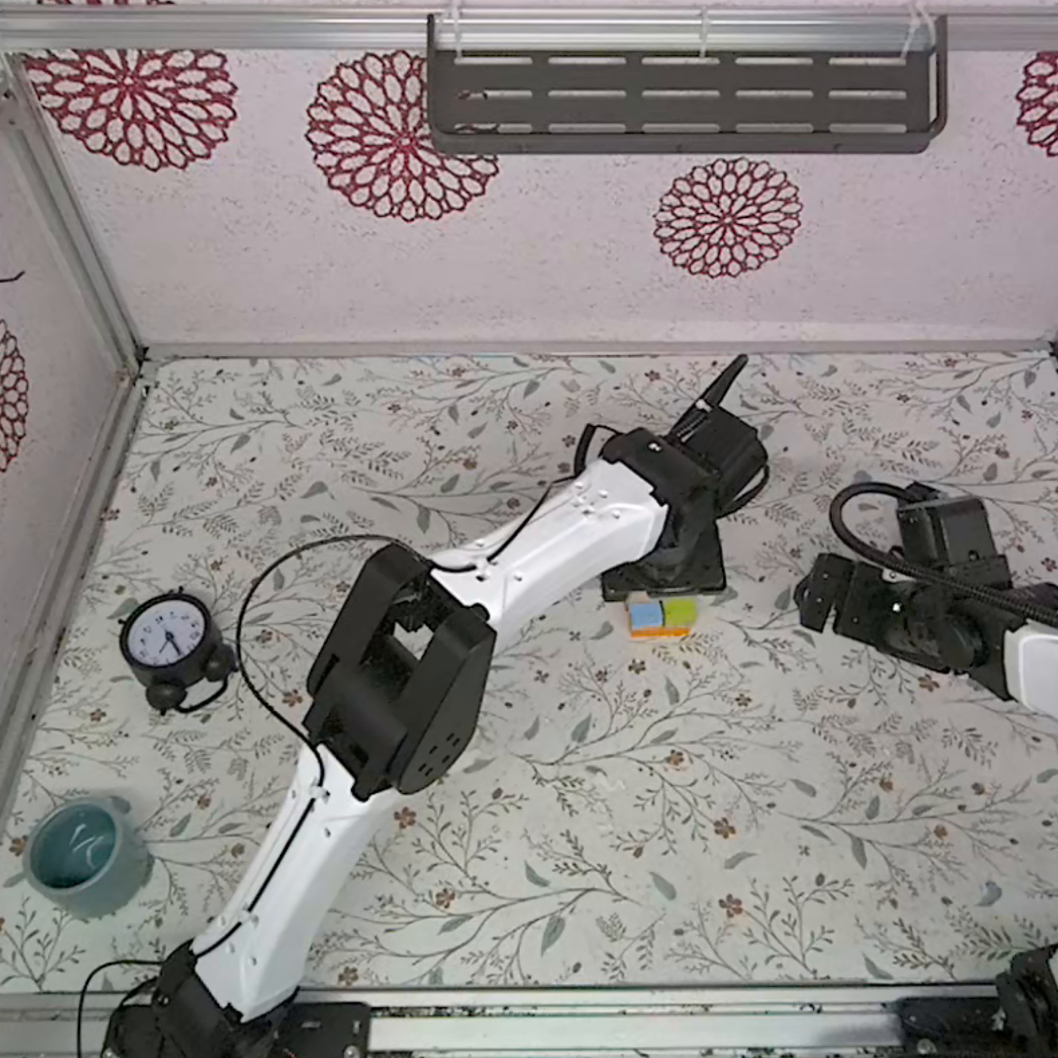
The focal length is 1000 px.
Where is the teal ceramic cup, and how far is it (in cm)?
(81, 851), 84.1 cm
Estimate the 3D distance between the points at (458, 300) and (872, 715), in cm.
67.6
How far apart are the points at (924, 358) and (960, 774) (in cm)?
53.8
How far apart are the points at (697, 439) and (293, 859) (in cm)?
41.5
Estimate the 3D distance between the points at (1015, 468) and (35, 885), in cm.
103.8
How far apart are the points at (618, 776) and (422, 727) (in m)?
0.38
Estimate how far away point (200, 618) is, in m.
0.96
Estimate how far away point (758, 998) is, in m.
0.80
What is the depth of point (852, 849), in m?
0.86
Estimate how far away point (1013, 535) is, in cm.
107.0
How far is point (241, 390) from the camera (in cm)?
120.2
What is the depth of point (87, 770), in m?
0.90
